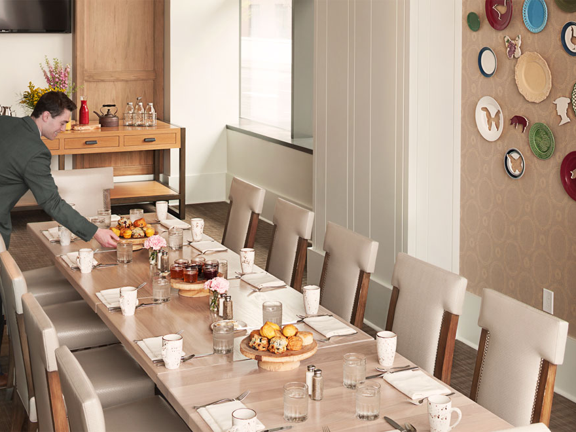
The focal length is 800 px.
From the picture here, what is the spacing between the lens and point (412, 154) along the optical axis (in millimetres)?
4426

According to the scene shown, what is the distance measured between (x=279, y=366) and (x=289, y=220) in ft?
5.63

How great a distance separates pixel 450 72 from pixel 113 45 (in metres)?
4.45

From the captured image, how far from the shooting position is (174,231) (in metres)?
3.93

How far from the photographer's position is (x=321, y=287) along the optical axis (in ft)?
11.7

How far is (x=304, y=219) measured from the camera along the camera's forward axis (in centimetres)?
395

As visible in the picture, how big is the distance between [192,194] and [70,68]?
1766mm

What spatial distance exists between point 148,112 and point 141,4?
3.68 ft

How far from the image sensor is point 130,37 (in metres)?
7.98

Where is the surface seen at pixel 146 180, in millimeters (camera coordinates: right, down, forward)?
(-1492, -375, 8406)

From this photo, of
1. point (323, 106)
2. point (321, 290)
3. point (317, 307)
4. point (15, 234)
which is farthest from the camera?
point (15, 234)

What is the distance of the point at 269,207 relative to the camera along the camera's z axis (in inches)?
303

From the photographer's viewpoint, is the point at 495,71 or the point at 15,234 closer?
the point at 495,71

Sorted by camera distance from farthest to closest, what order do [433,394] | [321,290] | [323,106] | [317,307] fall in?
[323,106] → [321,290] → [317,307] → [433,394]

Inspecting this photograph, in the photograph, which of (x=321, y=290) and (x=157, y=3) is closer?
(x=321, y=290)

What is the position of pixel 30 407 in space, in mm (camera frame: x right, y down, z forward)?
(-940, 699, 2910)

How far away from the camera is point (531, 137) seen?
397 centimetres

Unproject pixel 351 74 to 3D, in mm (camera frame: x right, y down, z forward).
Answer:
(389, -861, 4887)

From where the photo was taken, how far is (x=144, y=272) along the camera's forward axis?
11.5 ft

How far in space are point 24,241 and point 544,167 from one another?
459cm

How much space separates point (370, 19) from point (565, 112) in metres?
1.37

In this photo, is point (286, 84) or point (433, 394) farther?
point (286, 84)

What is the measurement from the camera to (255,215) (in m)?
4.49
